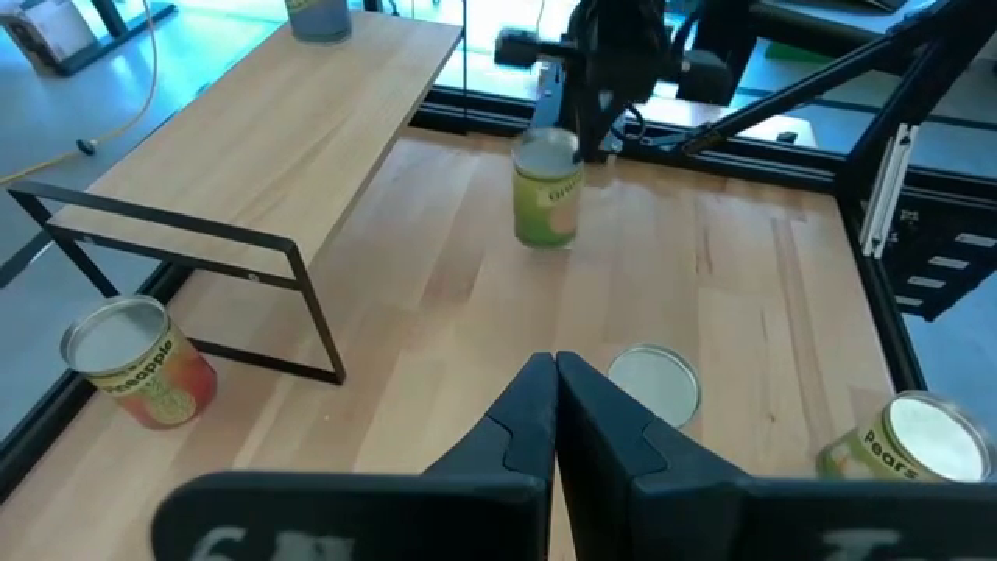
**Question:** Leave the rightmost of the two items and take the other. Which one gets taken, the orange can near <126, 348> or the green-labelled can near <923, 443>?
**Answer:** the orange can

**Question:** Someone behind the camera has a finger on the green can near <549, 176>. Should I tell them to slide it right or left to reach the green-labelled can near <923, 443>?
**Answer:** right

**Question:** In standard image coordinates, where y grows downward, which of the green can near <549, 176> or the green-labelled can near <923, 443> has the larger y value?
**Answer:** the green-labelled can

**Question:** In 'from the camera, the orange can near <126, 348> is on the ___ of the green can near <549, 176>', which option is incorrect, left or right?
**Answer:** right

